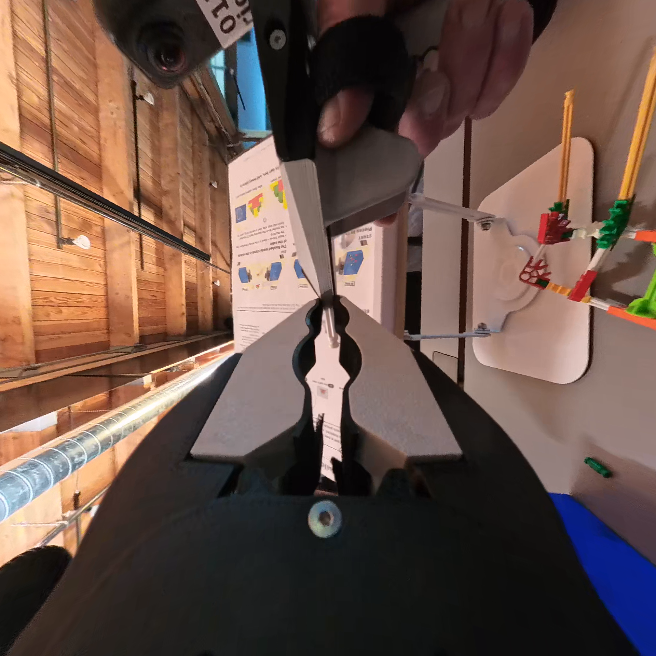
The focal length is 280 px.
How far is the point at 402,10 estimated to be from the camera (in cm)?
11.5

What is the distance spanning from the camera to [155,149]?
13.649 feet

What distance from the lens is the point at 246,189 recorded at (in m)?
0.413

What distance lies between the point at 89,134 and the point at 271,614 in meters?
4.382

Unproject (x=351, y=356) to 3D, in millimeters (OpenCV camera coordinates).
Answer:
(9, 10, 99)

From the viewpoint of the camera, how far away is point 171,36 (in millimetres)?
139

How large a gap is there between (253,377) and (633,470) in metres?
0.291

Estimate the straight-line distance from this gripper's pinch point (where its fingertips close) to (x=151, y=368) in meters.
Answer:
2.671

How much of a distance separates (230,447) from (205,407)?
0.053 feet

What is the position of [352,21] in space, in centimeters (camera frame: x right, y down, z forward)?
(0.9, -10.7, 9.6)

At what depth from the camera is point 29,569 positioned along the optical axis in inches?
30.56

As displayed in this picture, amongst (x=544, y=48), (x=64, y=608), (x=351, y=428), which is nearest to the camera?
(x=64, y=608)

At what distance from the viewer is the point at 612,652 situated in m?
0.039

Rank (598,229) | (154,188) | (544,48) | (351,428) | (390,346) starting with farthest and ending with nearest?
(154,188)
(544,48)
(598,229)
(390,346)
(351,428)

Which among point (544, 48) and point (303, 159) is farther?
point (544, 48)

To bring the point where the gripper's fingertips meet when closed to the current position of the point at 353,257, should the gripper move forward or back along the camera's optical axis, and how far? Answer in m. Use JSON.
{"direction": "forward", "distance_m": 0.145}

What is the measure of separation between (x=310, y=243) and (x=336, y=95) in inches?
2.16

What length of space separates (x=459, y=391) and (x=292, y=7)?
0.138m

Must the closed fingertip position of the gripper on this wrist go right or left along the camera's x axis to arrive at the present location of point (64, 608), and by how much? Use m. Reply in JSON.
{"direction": "left", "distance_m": 0.041}

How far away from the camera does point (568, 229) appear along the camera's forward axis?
212 millimetres

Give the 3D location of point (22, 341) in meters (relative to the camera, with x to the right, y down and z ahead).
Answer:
(-2.228, 0.096, 2.009)

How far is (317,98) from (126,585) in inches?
5.71

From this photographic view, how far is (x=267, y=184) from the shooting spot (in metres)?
0.381

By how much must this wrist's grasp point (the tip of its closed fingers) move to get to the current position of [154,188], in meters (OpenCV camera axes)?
(-2.616, -2.100, 4.009)

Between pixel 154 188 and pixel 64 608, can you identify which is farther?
pixel 154 188

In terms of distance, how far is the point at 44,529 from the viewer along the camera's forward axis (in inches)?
82.32

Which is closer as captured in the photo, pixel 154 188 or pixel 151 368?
pixel 151 368
